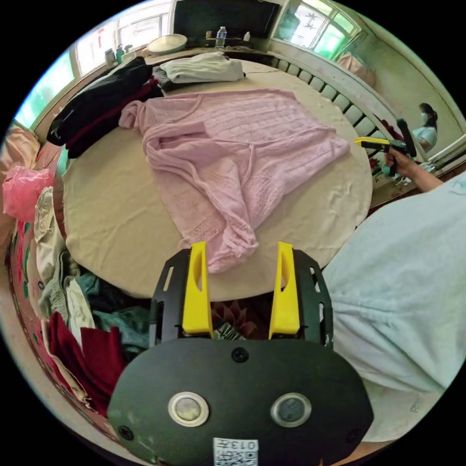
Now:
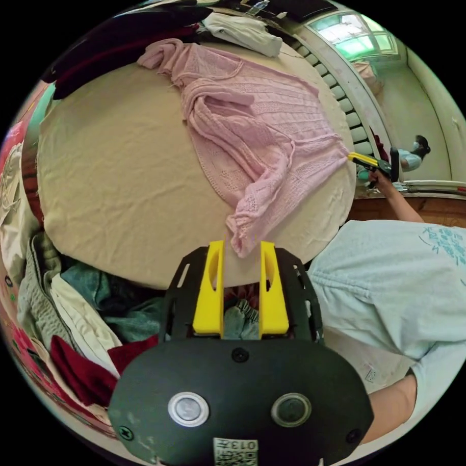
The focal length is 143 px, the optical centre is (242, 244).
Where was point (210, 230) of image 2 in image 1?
[167, 244]
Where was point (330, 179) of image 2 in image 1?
[325, 173]
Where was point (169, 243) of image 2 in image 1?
[135, 256]
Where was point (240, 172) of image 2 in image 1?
[193, 190]
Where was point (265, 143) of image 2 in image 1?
[217, 157]
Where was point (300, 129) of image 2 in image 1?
[268, 133]
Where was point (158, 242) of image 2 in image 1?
[128, 255]
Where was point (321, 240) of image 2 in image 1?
[326, 248]
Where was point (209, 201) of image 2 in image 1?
[165, 220]
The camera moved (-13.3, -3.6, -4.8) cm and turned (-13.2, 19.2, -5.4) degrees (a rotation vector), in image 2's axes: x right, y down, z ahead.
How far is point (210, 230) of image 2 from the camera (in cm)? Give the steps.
In image 1: (167, 244)
Lens distortion: too large to triangulate
Estimated depth ≈ 19.8 cm
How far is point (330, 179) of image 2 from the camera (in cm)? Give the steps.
In image 1: (325, 173)
Lens distortion: too large to triangulate
Estimated depth ≈ 34.7 cm
